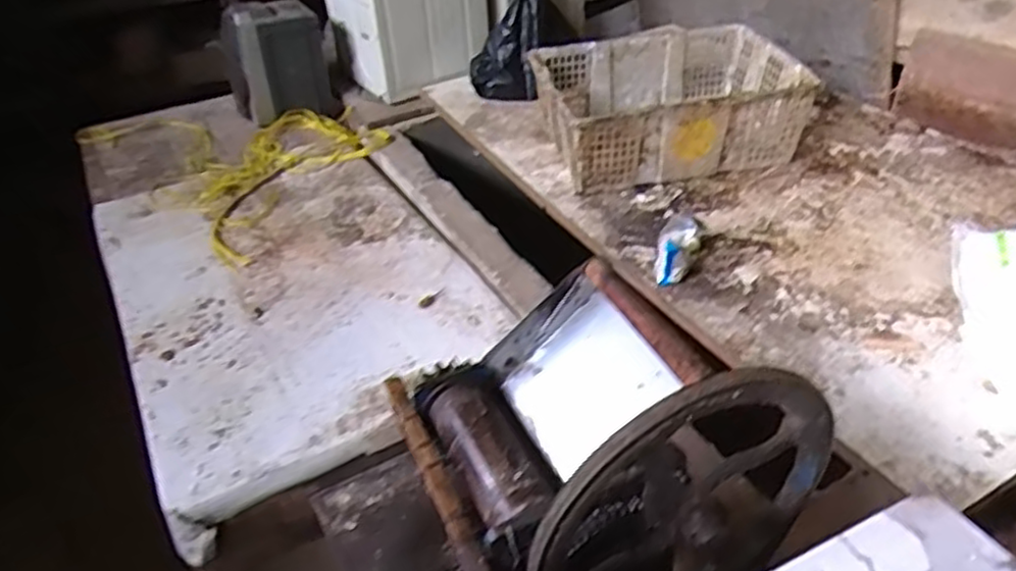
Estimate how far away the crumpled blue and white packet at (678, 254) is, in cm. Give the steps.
Edges: (683, 212), (671, 284)
Physical size ≈ 11.3 cm
Size in the image = √((683 − 671)² + (284 − 212)²) = 73 px
Focal length ≈ 720 px
Depth = focal length × physical size / size in the image = 720 × 11.3 / 73 = 111.5 cm
